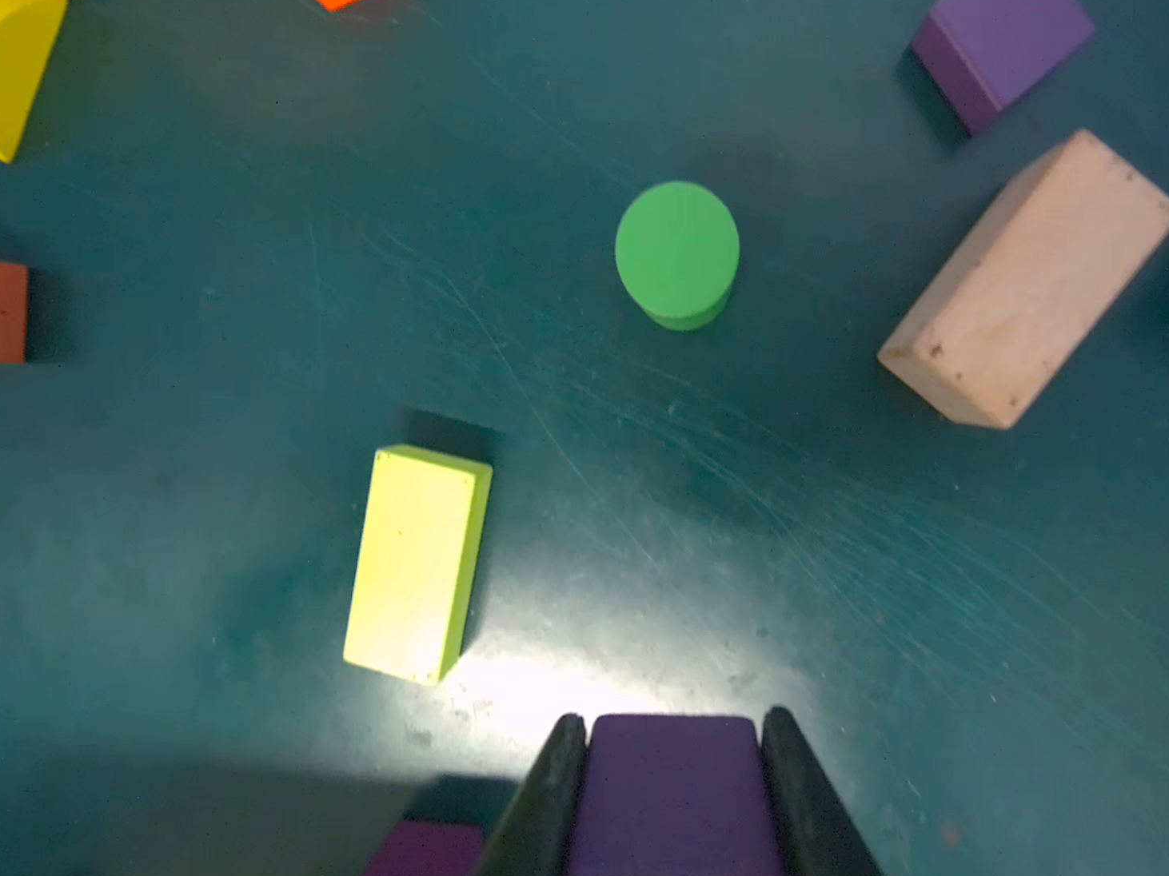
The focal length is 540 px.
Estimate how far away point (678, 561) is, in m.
0.162
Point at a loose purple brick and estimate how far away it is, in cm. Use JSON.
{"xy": [996, 49], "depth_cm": 13.4}
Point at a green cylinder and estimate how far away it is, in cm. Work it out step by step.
Position in the image: (677, 252)
Edges: (615, 256), (740, 256)
Apparent size = 740 - 615 = 125 px
True size ≈ 2.9 cm
Depth = focal length * true size / apparent size = 540 * 2.9 / 125 = 12.5 cm
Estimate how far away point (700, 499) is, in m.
0.160
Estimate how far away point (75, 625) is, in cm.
17.8
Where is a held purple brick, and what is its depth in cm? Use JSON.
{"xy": [672, 813], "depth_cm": 7.2}
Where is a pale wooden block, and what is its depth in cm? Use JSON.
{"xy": [1030, 280], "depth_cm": 12.3}
